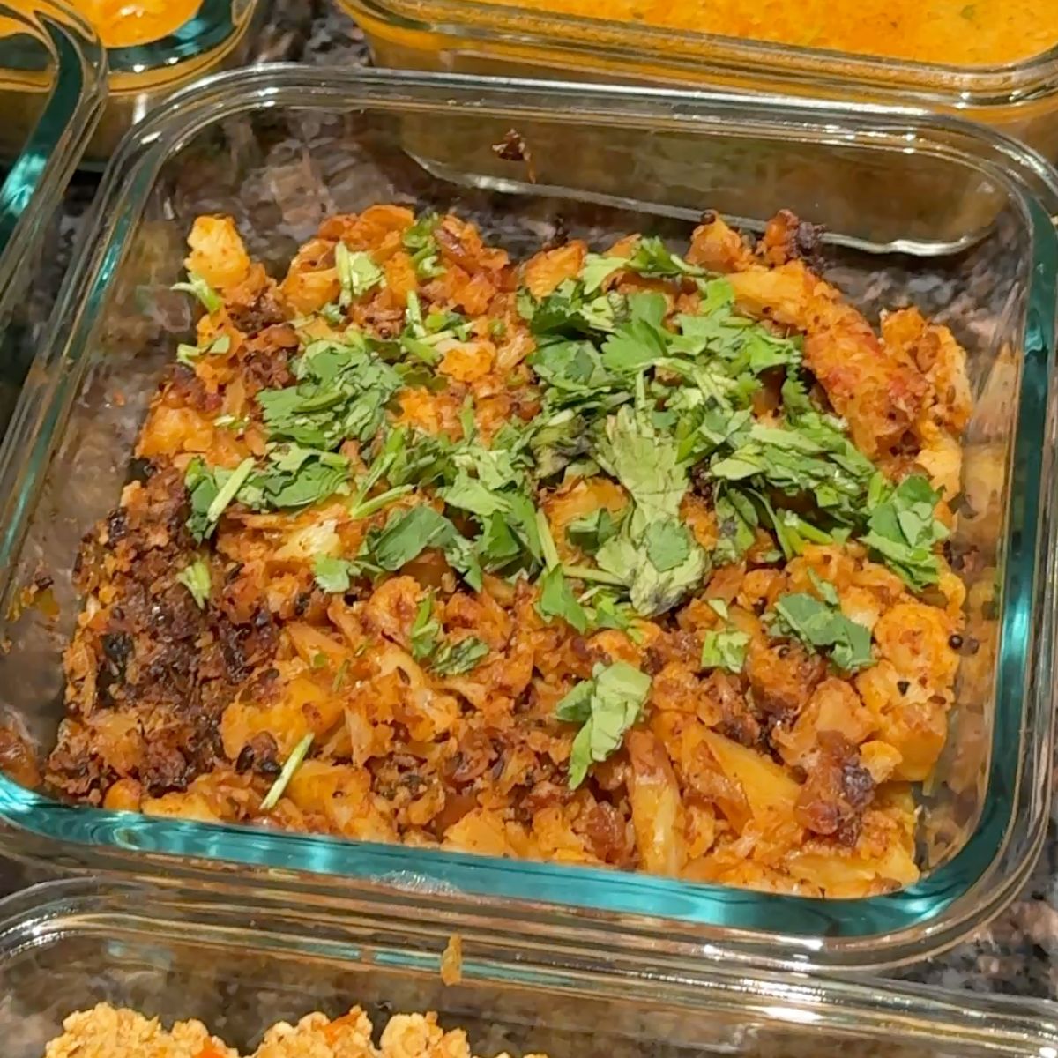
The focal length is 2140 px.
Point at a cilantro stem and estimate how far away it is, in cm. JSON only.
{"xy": [286, 773], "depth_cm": 32.4}
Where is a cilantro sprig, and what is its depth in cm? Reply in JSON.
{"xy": [602, 714], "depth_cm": 31.9}
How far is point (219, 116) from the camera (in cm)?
37.7
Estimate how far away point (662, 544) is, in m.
0.337
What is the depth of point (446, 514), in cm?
34.9
